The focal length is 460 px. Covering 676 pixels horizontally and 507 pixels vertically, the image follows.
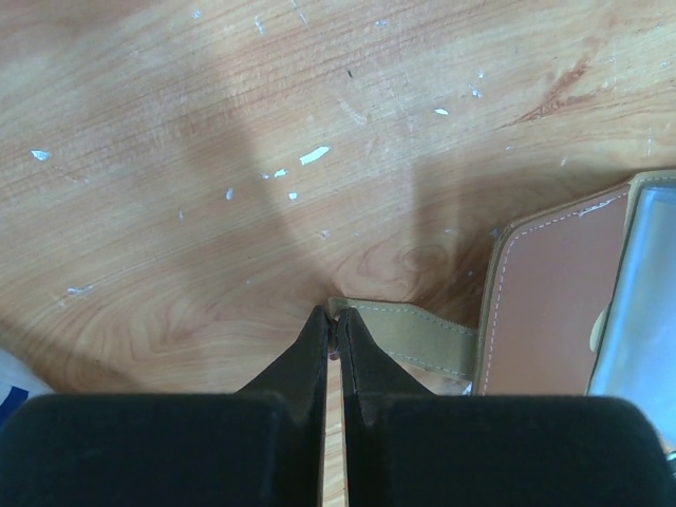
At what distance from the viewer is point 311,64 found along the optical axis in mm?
118

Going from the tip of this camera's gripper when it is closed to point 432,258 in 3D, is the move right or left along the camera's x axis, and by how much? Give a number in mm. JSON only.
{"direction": "right", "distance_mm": 31}

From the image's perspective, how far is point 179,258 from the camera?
13.5cm

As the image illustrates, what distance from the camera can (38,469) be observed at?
0.100 ft

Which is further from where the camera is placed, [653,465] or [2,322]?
[2,322]

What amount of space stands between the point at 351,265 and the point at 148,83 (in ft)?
0.25

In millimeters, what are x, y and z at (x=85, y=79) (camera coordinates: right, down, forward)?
(-61, -42, 110)

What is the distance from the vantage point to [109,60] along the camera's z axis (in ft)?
0.36

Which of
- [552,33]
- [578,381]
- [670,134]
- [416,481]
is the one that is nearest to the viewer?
[416,481]

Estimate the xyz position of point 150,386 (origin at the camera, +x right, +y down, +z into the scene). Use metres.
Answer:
(-0.063, 0.045, 0.153)

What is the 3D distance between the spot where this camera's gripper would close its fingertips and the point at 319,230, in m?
0.03

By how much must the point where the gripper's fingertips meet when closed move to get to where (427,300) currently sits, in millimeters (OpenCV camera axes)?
(31, -4, 9)

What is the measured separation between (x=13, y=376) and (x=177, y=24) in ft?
0.35

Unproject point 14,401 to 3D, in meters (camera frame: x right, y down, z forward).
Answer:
(-0.090, 0.041, 0.126)

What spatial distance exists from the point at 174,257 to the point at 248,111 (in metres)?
0.05

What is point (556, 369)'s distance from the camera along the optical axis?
169mm

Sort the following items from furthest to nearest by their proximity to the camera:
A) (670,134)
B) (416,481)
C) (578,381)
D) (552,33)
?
(578,381)
(670,134)
(552,33)
(416,481)

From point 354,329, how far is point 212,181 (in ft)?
0.18

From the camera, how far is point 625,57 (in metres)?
0.13

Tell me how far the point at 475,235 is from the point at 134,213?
10.5cm

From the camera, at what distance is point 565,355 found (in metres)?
0.17

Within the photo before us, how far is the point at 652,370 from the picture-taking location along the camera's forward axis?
158mm

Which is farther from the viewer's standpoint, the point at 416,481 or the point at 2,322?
the point at 2,322

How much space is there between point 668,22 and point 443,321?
0.370 feet

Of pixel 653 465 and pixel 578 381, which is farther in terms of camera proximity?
pixel 578 381

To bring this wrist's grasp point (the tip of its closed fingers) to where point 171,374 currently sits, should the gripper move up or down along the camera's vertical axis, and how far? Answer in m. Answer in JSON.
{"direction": "down", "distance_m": 0.021}

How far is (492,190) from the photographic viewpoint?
0.14m
